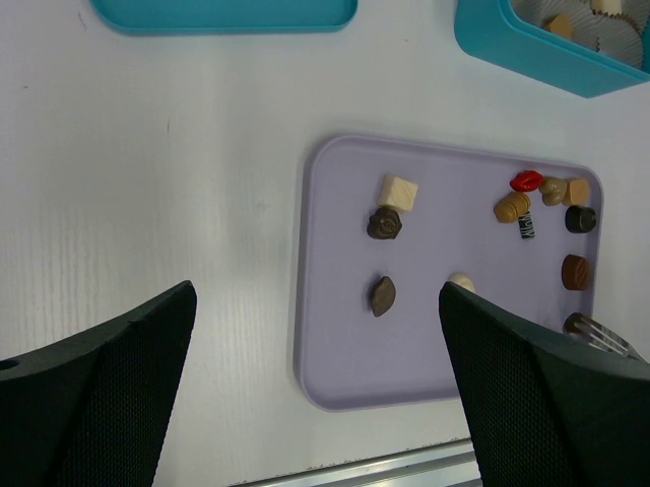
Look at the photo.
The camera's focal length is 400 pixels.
<question>Drag the teal plastic box seen at (x=491, y=32) horizontally toward the nearest side edge of the frame. Which of its sides is at the front, left or right?</question>
<answer>right</answer>
<question>Relative to the white chocolate seen at (x=398, y=192), which way, left or right in the camera view, is the gripper's sideways misalignment?</question>
<answer>left</answer>
<question>Does the left half of the photo contain less or more of the teal plastic box seen at (x=491, y=32) than the right half?</question>
<answer>less</answer>
